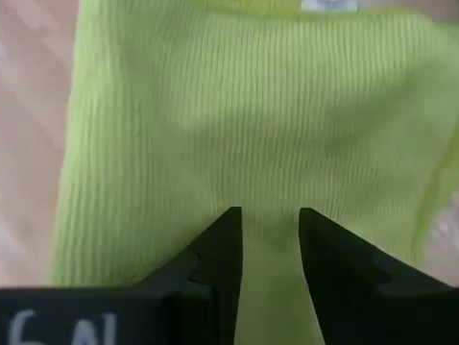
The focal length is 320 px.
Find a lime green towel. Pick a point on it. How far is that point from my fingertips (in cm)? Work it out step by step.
Where the fingertips would meet: pixel (278, 226), depth ≈ 10.9 cm
Lime green towel: pixel (267, 113), depth ≈ 12.4 cm
Ahead = object depth - fingertip depth = 12.4 - 10.9 = 1.5 cm
Right of the fingertips ≈ -0.3 cm
Down from the fingertips ≈ -4.2 cm
Straight-line distance = √(ahead² + right² + down²) = √(1.5² + (-0.3)² + (-4.2)²) = 4.5 cm
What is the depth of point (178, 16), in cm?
12.5
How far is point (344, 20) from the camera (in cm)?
12.5
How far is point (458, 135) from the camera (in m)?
0.13
